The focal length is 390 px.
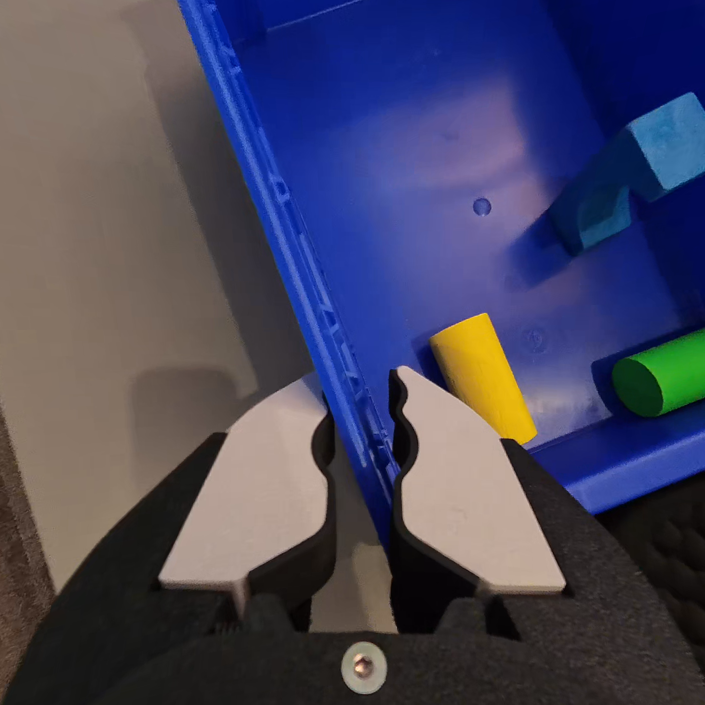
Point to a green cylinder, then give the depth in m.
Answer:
(697,373), 0.168 m

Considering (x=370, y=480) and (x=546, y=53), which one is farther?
(x=546, y=53)

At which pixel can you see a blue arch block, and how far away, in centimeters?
(637, 173), 15.8 centimeters

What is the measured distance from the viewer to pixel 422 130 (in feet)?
0.72

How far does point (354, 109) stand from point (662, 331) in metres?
0.20

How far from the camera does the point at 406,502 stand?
0.07m

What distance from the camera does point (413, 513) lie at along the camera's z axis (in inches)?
2.82

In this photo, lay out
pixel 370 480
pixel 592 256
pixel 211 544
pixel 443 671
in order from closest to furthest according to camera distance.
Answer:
pixel 443 671, pixel 211 544, pixel 370 480, pixel 592 256

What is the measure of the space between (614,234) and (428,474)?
0.608 feet

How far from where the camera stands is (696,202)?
19.3 cm

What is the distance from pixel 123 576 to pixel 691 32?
0.28m

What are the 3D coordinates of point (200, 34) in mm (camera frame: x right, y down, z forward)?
(-40, -85, 118)

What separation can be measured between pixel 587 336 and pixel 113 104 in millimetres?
279

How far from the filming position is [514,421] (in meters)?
0.17

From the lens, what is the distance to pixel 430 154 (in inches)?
8.52

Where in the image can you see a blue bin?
(281, 192)

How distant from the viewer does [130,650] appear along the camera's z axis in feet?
0.17

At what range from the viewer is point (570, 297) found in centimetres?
20.3

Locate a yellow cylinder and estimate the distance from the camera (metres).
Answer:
(476,373), 0.173 metres

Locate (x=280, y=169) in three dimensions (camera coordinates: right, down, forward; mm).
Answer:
(-36, -93, 216)

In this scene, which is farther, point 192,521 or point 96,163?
point 96,163
